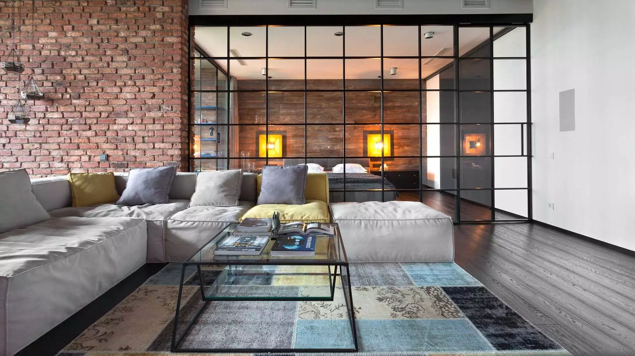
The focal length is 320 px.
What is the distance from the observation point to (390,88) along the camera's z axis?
429 cm

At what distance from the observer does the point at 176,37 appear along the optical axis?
13.2 ft

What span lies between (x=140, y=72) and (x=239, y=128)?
1.38 metres

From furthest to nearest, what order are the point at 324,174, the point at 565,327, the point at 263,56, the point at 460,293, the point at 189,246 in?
the point at 263,56 → the point at 324,174 → the point at 189,246 → the point at 460,293 → the point at 565,327

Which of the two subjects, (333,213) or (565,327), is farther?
(333,213)

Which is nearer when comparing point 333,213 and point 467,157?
point 333,213

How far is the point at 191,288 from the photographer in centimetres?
214

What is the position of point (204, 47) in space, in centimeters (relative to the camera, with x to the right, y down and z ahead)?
(-154, -178, 439)

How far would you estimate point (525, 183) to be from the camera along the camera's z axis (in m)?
4.38

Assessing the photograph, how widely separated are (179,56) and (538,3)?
4.60m

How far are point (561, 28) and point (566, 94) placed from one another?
80cm

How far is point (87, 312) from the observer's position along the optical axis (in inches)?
72.1

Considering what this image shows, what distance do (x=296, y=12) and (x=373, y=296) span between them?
3.68 meters

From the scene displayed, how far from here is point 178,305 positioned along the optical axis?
148 cm

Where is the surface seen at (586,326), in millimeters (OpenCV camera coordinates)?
(1405, 777, 1685)

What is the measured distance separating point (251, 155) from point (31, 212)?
236 centimetres

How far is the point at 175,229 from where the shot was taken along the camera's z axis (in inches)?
105

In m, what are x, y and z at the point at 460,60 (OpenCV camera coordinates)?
(1.90, -1.56, 4.28)

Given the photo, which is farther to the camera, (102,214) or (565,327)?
(102,214)

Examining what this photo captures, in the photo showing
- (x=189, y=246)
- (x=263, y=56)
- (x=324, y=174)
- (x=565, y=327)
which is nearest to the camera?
(x=565, y=327)

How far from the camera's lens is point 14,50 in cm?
395

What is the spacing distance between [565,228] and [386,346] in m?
3.43

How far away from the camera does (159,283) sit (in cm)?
227
